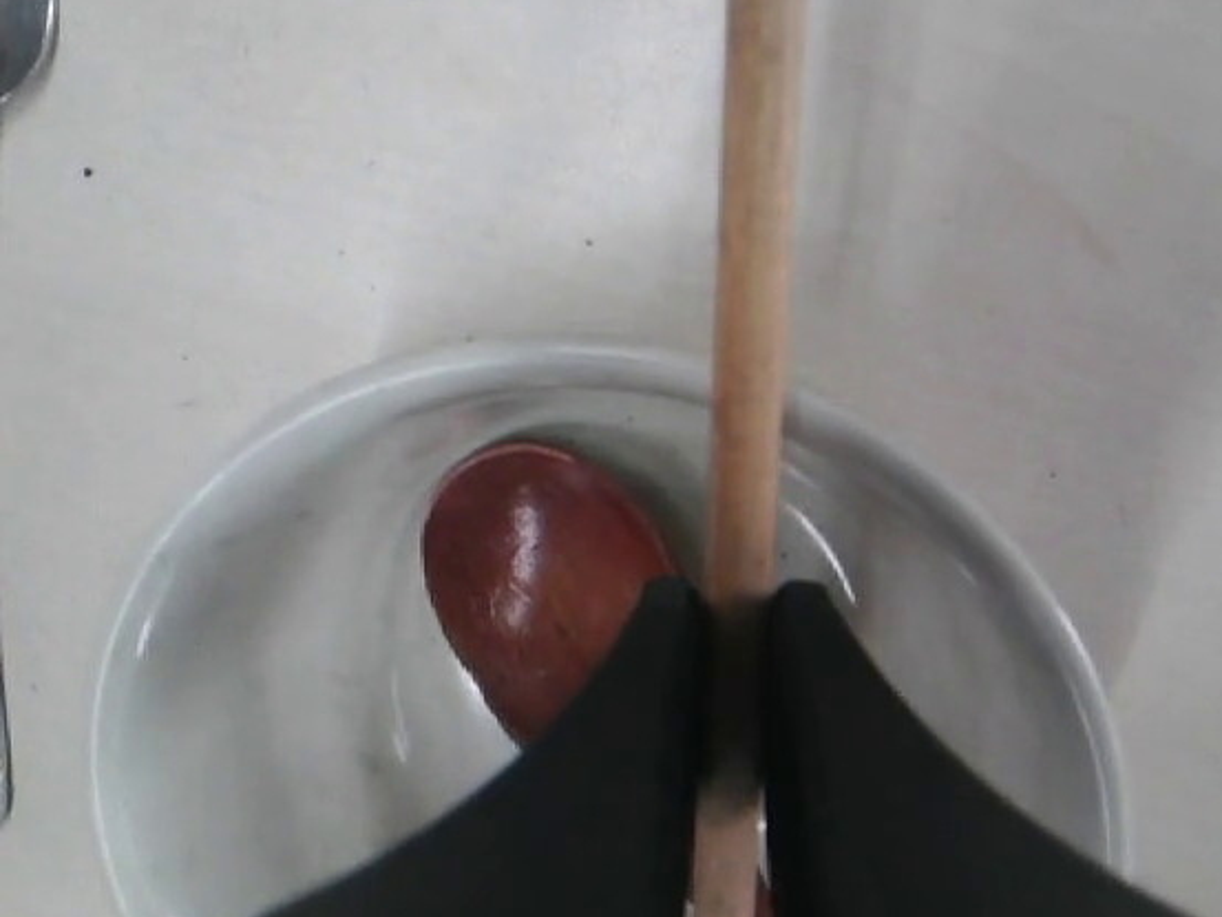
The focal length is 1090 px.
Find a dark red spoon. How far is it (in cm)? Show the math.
Position in the image: (531, 566)
Opposite edges: (452, 649), (613, 476)
Span in the image = √((613 - 452)² + (649 - 476)²) = 236 px
True span ≈ 3.6 cm
Distance from the camera = focal length · true span / span in the image = 1090 · 3.6 / 236 = 16.6 cm
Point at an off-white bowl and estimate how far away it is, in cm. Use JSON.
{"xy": [266, 566], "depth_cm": 14.8}
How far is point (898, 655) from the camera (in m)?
0.168
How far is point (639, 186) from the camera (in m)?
0.166
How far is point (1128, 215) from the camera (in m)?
0.159
